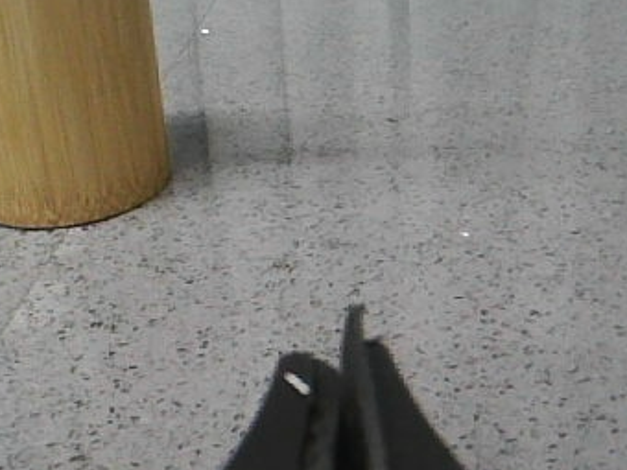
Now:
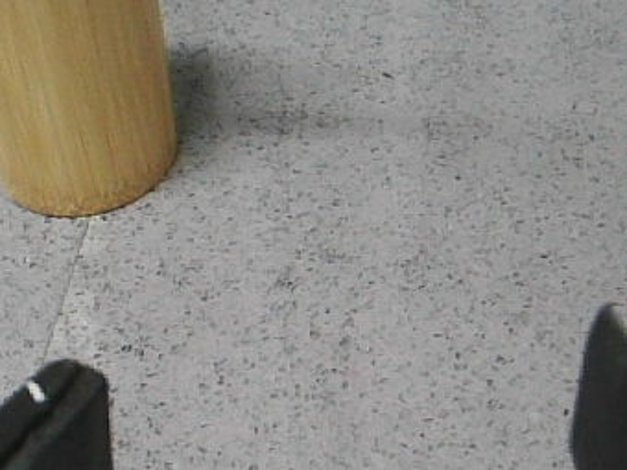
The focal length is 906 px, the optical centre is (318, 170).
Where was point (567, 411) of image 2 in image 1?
[621, 352]
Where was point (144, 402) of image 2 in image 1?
[112, 367]
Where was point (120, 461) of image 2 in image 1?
[77, 418]
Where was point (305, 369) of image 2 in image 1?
[303, 331]
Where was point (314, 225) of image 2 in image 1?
[315, 223]
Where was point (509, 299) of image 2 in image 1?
[540, 266]
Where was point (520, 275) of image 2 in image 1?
[550, 248]
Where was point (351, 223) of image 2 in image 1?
[356, 220]
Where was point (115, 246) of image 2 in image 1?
[93, 247]
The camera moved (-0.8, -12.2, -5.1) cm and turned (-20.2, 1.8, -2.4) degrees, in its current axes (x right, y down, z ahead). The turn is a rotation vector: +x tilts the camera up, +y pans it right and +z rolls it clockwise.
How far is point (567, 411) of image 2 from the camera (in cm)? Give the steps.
Match in image 1: (621, 352)
Lens distortion: small
Corrected for the turn = (621, 352) rotated by (20.2, -1.8, 2.4) degrees = (586, 41)
Shift in y = 41 − 411 = -370 px
Pixels from centre = 41 − 170 = -129 px
Depth = (focal length × move down − pixels from centre × move ahead) / shift = (906 × (-12.2) − (-129) × (-5.1)) / (-370) = (-11053.2 − 657.9) / (-370) = -11711.1 / (-370) = 31.7 cm
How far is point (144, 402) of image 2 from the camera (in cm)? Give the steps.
Match in image 1: (112, 367)
Lens distortion: small
Corrected for the turn = (112, 367) rotated by (20.2, -1.8, 2.4) degrees = (83, 35)
Shift in y = 35 − 402 = -367 px
Pixels from centre = 35 − 170 = -135 px
Depth = (focal length × move down − pixels from centre × move ahead) / shift = (906 × (-12.2) − (-135) × (-5.1)) / (-367) = (-11053.2 − 688.5) / (-367) = -11741.7 / (-367) = 32.0 cm
